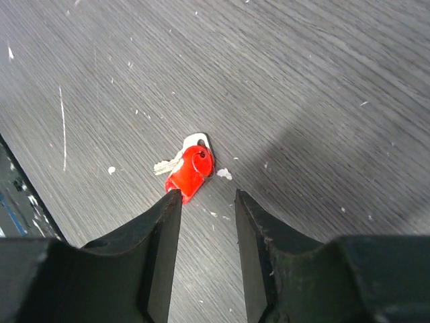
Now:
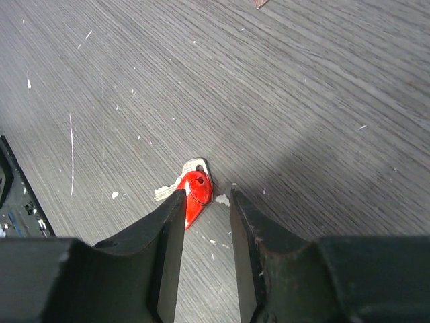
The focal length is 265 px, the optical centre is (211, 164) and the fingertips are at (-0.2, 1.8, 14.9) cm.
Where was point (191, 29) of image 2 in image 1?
[193, 0]
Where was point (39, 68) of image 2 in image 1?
[22, 37]
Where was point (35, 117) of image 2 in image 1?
[21, 90]
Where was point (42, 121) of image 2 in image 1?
[29, 94]
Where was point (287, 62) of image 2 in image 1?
[292, 37]
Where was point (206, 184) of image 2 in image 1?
[207, 158]
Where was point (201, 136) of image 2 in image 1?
[202, 110]
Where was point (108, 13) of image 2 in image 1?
out of view
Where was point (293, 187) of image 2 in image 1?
[295, 161]
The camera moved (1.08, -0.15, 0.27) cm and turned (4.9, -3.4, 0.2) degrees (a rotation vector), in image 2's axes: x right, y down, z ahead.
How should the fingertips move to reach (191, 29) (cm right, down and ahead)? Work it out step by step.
Match in image 1: (193, 0)
Lens distortion: small
Corrected for the turn = (193, 0) rotated by (-4.9, 3.4, -0.2) degrees = (209, 30)
Parallax in x = 209 - 191 = 18 px
Pixels from centre = 209 - 211 = -2 px
Depth = (focal length · move right - pixels from centre · move ahead) / parallax = (265 · 1.08 - (-2) · 0.27) / 18 = (286.2 - (-0.54)) / 18 = 286.74 / 18 = 15.9 cm
Right of the camera = (x - centre x) · depth / focal length = (191 - 211) · 15.9 / 265 = -1.2 cm
Down from the camera = (y - centre y) · depth / focal length = (29 - 164) · 15.9 / 265 = -8.1 cm
Offset = (right, down, depth) - fingertips = (-1.2, -8.1, 15.9) - (-0.2, 1.8, 14.9) = (-1.0, -9.9, 1.0) cm
Would closing now pinch that exact spot? no
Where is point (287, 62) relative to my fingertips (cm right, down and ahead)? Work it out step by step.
Match in image 1: (292, 37)
Lens distortion: small
Corrected for the turn = (292, 37) rotated by (-4.9, 3.4, -0.2) degrees = (306, 61)
Parallax in x = 306 - 287 = 19 px
Pixels from centre = 306 - 211 = 95 px
Depth = (focal length · move right - pixels from centre · move ahead) / parallax = (265 · 1.08 - 95 · 0.27) / 19 = (286.2 - 25.65) / 19 = 260.55 / 19 = 13.7 cm
Right of the camera = (x - centre x) · depth / focal length = (287 - 211) · 13.7 / 265 = 3.9 cm
Down from the camera = (y - centre y) · depth / focal length = (62 - 164) · 13.7 / 265 = -5.3 cm
Offset = (right, down, depth) - fingertips = (3.9, -5.3, 13.7) - (-0.2, 1.8, 14.9) = (4.1, -7.1, -1.2) cm
Would closing now pinch that exact spot? no
